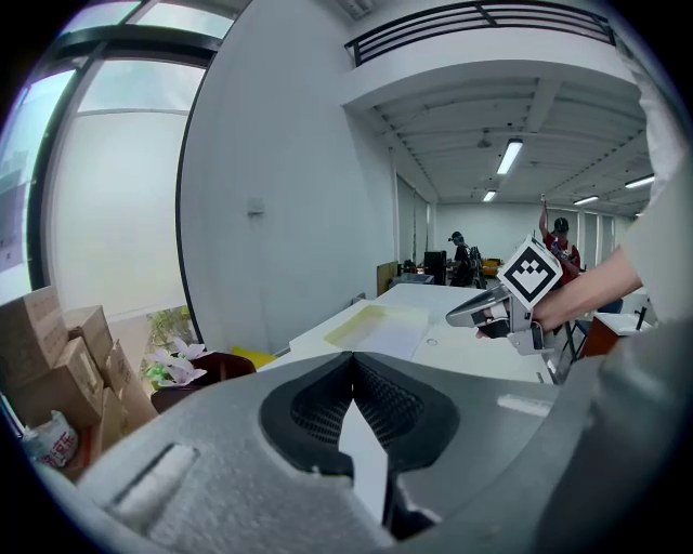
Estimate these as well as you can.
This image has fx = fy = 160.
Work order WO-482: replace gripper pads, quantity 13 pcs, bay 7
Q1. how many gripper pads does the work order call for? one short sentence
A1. The work order calls for 13 pcs.

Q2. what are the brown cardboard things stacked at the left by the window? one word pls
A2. Boxes

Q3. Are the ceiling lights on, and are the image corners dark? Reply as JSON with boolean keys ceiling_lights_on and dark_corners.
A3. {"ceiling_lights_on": true, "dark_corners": true}

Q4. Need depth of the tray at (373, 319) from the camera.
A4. 502 millimetres

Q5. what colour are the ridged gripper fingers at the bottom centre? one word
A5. Black

